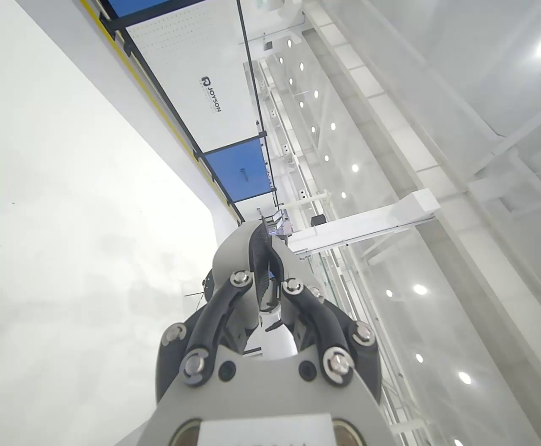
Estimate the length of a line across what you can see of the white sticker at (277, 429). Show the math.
Physical size ≈ 3.3 cm
Edges: (200, 429), (332, 429)
Size in pixels = 332 − 200 = 132 px
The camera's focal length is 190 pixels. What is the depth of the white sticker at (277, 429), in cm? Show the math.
Distance = focal length × physical size / size in pixels = 190 × 3.3 / 132 = 4.8 cm
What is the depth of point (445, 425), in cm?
337.6
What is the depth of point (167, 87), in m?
1.877
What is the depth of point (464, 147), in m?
2.543
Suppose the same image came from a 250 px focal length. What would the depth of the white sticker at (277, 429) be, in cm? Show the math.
Distance = focal length × physical size / size in pixels = 250 × 3.3 / 132 = 6.2 cm
